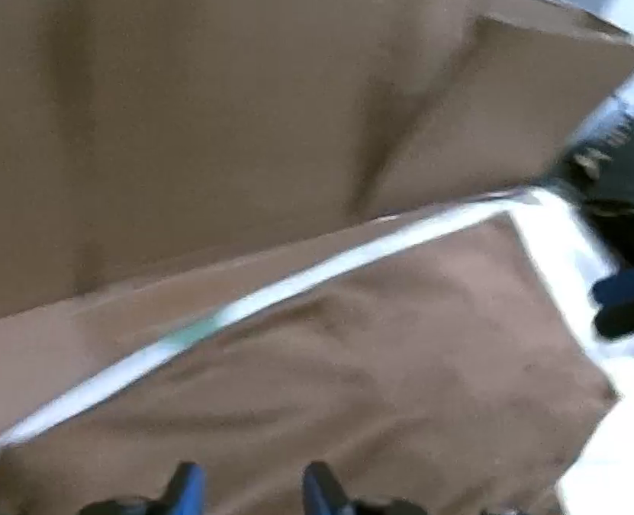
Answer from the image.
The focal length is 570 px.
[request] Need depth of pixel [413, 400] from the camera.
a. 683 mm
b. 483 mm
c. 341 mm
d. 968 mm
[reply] c
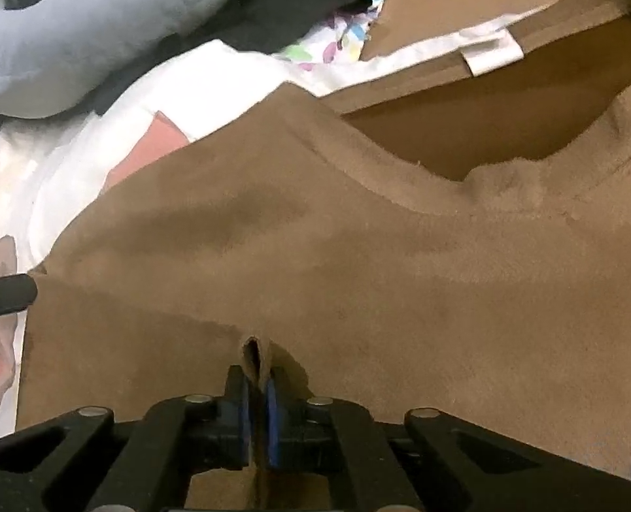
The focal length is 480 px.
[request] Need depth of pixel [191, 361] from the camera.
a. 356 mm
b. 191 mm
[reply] b
